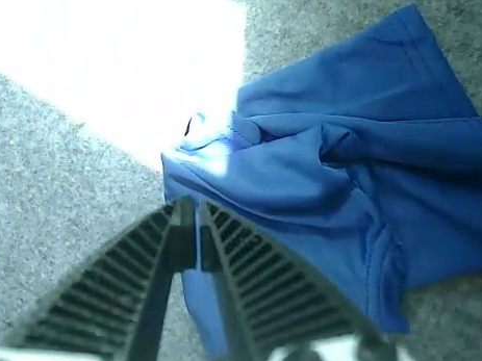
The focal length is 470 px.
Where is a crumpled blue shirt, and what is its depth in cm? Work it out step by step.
Location: (378, 164)
Edges: (289, 65), (406, 287)
Apparent size = √((406 − 289)² + (287 − 65)²) = 251 px
Actual size ≈ 15.1 cm
Depth = focal length × actual size ÷ apparent size = 470 × 15.1 ÷ 251 = 28.3 cm
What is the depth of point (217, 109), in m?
0.318
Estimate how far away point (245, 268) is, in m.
0.101
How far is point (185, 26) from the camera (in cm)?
33.1
